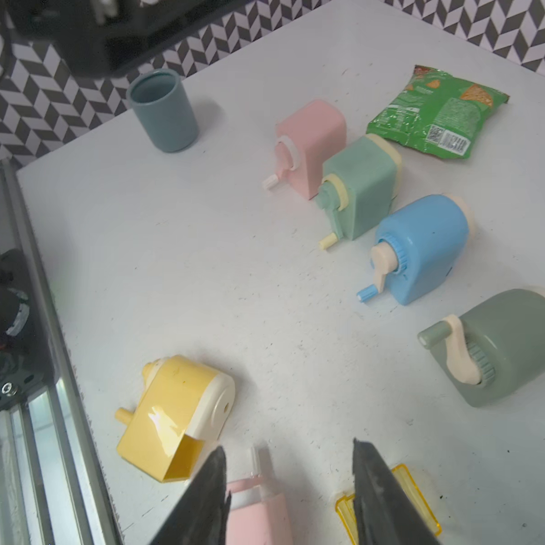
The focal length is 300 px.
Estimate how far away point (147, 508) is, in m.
0.25
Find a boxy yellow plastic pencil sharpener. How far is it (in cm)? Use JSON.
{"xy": [176, 414], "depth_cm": 24.2}
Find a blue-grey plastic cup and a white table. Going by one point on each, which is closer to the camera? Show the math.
Blue-grey plastic cup: pixel (162, 112), depth ≈ 41.2 cm
White table: pixel (285, 283), depth ≈ 33.1 cm
Depths: 33.1 < 41.2
Closer to the camera: white table
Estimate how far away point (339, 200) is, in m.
0.29
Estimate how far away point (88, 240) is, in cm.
39.8
